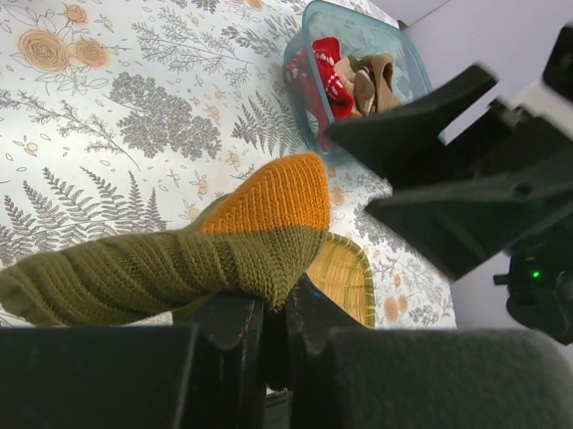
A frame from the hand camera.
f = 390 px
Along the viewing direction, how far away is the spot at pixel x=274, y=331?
3.7 inches

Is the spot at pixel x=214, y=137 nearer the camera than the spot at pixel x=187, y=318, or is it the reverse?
the spot at pixel x=187, y=318

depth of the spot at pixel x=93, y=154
13.7 inches

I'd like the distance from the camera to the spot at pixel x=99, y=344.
1.3 inches

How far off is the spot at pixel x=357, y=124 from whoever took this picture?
9.9 inches

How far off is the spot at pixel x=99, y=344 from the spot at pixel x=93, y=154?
14.1 inches

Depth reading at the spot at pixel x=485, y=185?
8.2 inches

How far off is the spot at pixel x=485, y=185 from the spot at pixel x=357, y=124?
3.4 inches

